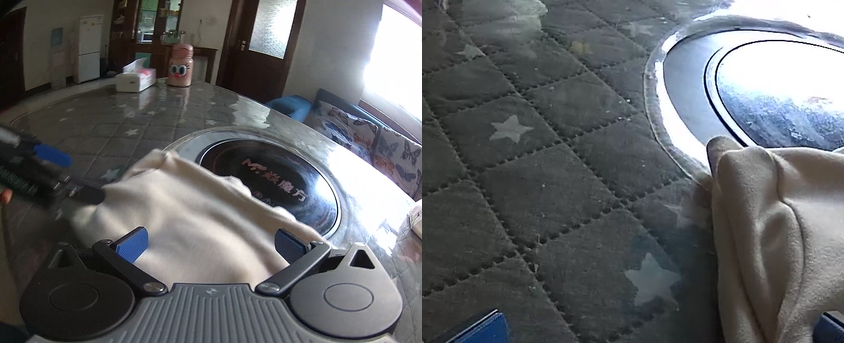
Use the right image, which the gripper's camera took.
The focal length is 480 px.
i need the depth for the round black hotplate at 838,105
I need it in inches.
13.1
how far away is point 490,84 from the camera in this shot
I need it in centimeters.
28.9
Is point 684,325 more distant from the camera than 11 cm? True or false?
True.
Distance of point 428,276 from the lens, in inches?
7.0
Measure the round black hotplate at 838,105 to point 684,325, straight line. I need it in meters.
0.233
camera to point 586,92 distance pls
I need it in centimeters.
29.4
